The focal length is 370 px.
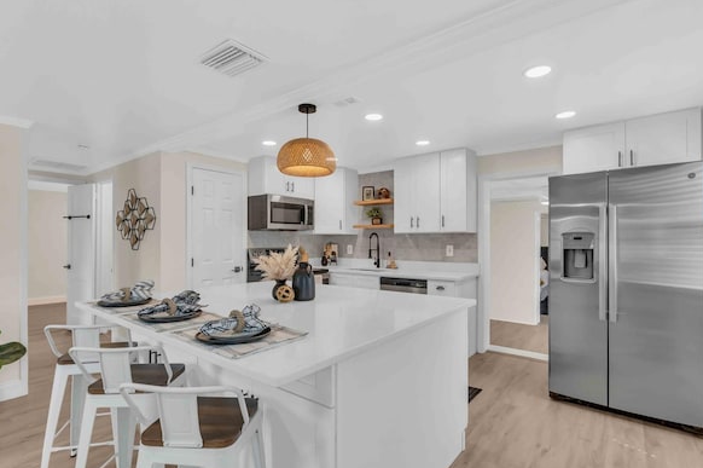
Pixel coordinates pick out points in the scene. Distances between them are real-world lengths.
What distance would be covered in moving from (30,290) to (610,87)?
972 cm

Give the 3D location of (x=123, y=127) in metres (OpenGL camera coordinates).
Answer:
(-2.05, 0.96, -3.42)

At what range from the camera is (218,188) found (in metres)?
4.44

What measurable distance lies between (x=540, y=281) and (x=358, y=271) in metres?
3.27

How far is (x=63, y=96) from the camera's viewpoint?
8.85 feet

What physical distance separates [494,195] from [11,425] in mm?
5653

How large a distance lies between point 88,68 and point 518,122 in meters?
3.11

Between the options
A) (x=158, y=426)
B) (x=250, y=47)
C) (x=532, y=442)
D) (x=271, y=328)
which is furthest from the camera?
(x=532, y=442)

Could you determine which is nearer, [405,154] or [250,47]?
[250,47]

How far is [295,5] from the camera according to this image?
1641 mm

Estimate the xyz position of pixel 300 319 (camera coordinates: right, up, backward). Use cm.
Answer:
(-24, -41, -178)

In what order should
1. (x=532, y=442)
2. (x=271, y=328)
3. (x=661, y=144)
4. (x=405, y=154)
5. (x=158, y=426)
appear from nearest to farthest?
(x=158, y=426)
(x=271, y=328)
(x=532, y=442)
(x=661, y=144)
(x=405, y=154)

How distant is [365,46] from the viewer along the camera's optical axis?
198 cm

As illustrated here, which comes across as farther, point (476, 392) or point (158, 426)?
point (476, 392)

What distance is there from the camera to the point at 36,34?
6.19 feet

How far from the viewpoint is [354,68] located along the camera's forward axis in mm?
2200

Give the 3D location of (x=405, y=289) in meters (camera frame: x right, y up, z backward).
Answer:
(0.60, -0.62, -4.16)

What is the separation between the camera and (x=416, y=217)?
175 inches

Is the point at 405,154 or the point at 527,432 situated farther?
the point at 405,154

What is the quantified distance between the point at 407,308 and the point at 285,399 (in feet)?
2.62

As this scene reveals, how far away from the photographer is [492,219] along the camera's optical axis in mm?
5925

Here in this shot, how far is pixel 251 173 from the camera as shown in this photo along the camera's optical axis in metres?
4.65

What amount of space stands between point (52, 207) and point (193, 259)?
5720 millimetres
